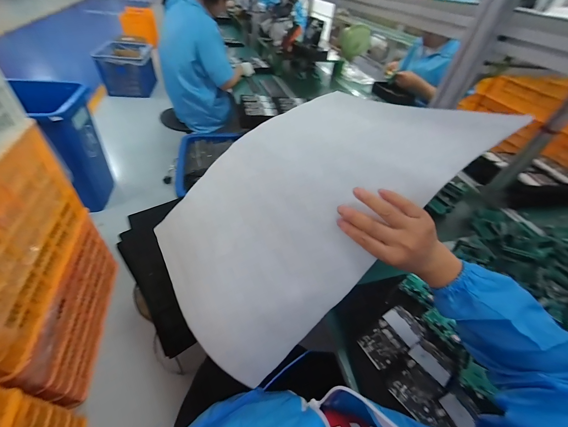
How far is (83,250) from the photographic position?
1.030 m

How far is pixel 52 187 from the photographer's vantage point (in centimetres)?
87.6

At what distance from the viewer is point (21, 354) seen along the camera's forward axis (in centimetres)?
67.0

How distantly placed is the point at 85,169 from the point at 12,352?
3.592 feet

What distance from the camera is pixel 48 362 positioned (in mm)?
770

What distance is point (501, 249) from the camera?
61.3 cm

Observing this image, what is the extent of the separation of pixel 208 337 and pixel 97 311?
1030 mm

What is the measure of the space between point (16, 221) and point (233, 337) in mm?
789

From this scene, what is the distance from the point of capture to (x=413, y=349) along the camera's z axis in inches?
18.19

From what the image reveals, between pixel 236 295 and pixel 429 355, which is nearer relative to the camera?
pixel 236 295

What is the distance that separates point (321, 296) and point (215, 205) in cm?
28.7

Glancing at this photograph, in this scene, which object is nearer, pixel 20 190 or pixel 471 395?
pixel 471 395

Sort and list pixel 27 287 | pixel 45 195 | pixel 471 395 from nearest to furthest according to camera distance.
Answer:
1. pixel 471 395
2. pixel 27 287
3. pixel 45 195

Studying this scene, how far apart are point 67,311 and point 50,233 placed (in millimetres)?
289

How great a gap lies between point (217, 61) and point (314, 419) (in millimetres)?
1541

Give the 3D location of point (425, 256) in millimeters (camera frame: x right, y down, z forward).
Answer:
(178, 54, 310)

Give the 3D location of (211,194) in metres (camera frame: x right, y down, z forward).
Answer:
(-0.157, -0.042, 0.531)

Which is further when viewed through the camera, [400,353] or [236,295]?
[400,353]

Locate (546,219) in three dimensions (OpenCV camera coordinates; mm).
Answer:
(949, 21, 893)

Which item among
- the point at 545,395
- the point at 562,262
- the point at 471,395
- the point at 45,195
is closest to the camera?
the point at 545,395

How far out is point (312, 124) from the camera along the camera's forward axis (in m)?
0.489

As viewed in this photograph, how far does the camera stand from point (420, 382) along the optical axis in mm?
424

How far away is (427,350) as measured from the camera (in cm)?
46.2
